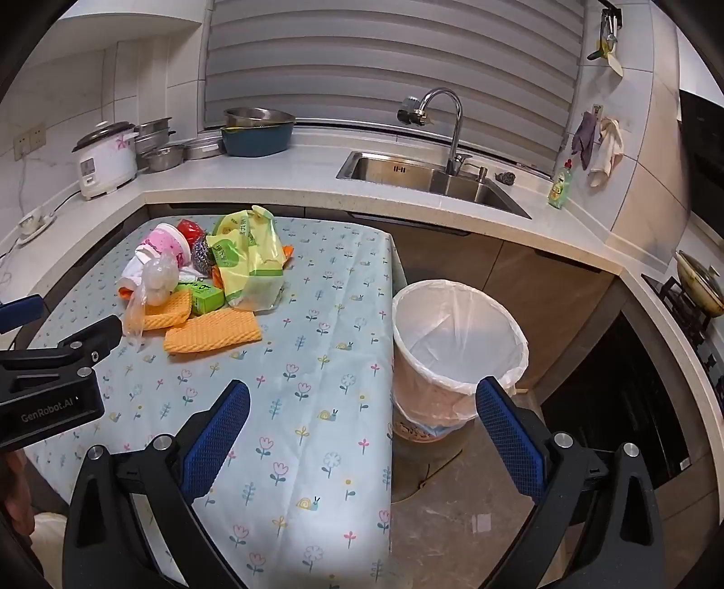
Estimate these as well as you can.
the point at 223,117 or the point at 548,269 nearer to camera
Answer in a sentence. The closer one is the point at 548,269.
Please tell me the depth of the point at 375,488 as seen from the camera. Tell me briefly. Looks like 222 mm.
the point at 588,406 vs the point at 272,521, which is further away
Answer in a sentence. The point at 588,406 lies farther out.
